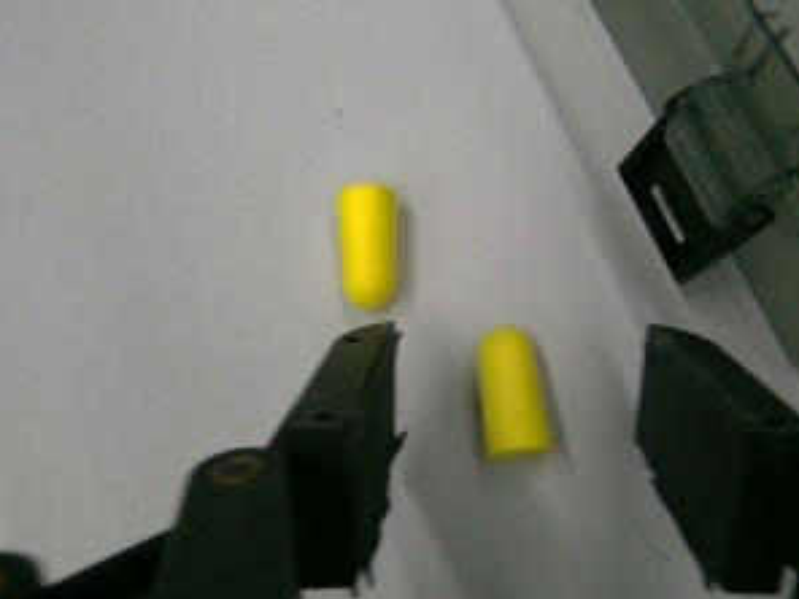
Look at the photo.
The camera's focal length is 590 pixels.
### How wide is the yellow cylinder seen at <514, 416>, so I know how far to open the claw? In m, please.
0.011 meters

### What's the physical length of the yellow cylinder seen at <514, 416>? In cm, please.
2.4 centimeters

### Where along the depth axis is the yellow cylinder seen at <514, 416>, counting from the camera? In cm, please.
10.4 centimeters

